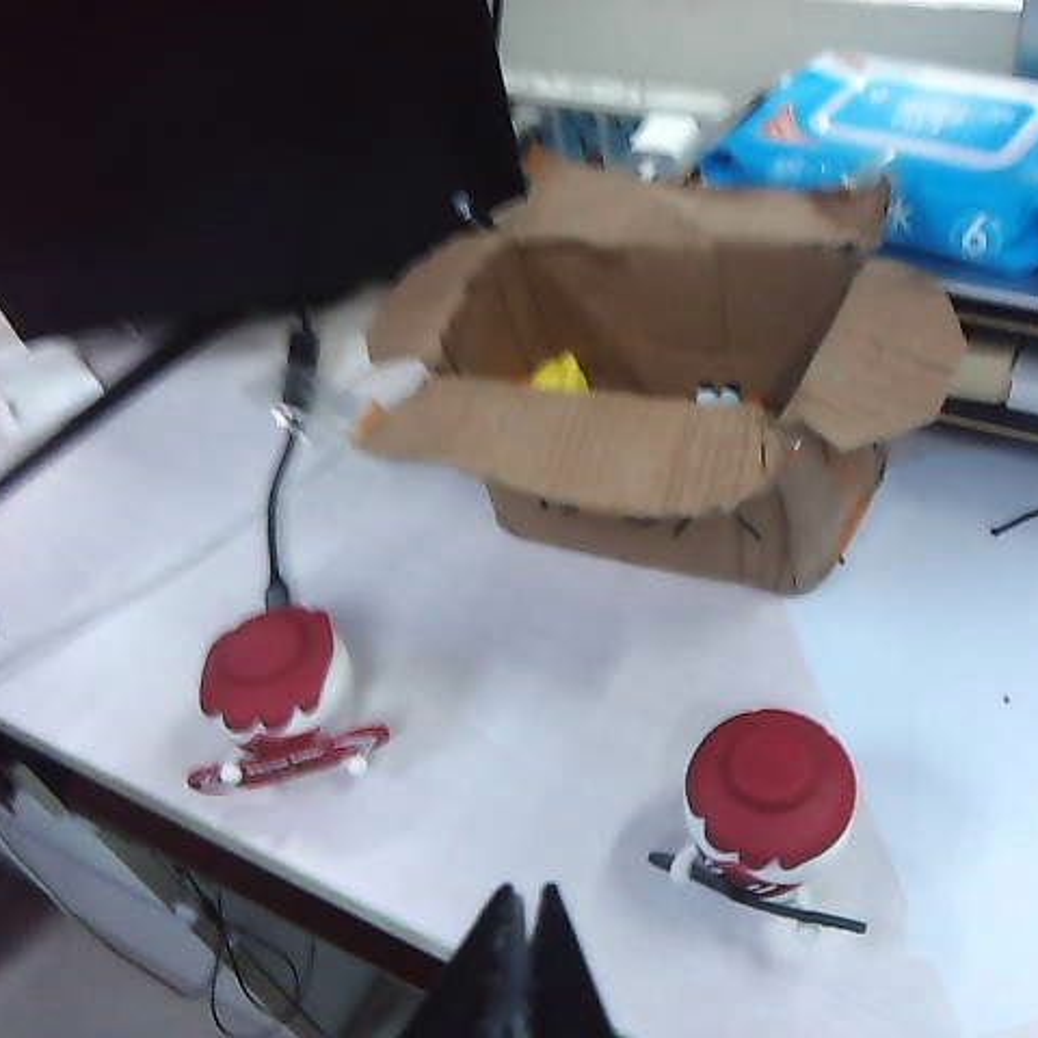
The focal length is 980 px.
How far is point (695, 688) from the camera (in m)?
0.483
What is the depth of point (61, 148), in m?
0.594
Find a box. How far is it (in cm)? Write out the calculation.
Position in the image: (673, 290)
Edge pixels: (622, 560), (697, 188)
Size in the image = sqrt((697 - 622)**2 + (560 - 188)**2) = 379 px
Real size ~ 20.2 cm
Depth = focal length * real size / size in the image = 980 * 20.2 / 379 = 52.2 cm
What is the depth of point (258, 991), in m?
0.902
